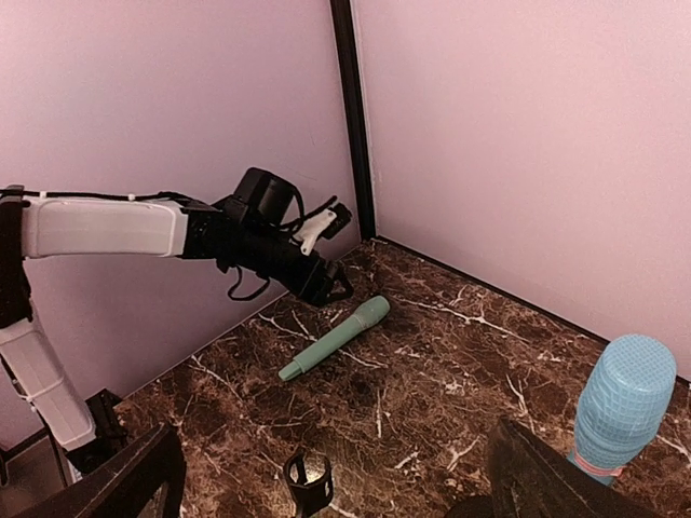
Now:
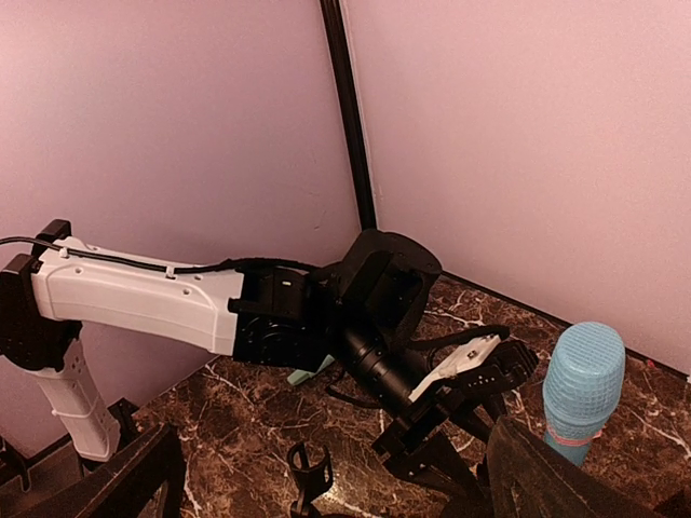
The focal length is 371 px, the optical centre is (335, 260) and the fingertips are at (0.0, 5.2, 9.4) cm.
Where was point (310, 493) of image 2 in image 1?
[309, 508]
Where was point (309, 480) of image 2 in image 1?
[309, 497]
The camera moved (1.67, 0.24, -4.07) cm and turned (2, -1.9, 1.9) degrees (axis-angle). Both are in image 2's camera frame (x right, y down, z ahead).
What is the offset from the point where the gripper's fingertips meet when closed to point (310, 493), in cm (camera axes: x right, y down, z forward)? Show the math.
Match in image 1: (309, 508)
Lens distortion: too large to triangulate
Depth: about 28.7 cm
Right of the camera: about -2.3 cm
Down from the camera: about 20.9 cm
Offset = (right, down, depth) - fingertips = (-2.3, 20.9, 28.7) - (0.0, 5.2, 9.4) = (-2.3, 15.7, 19.3) cm
Between the fingers? no
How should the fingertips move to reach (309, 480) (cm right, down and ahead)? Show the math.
Match in image 1: (309, 497)
Lens distortion: too large to triangulate
Depth: about 28.2 cm
Right of the camera: about -2.3 cm
Down from the camera: about 19.1 cm
Offset = (right, down, depth) - fingertips = (-2.3, 19.1, 28.2) - (0.0, 5.2, 9.4) = (-2.3, 13.9, 18.8) cm
Between the fingers? no
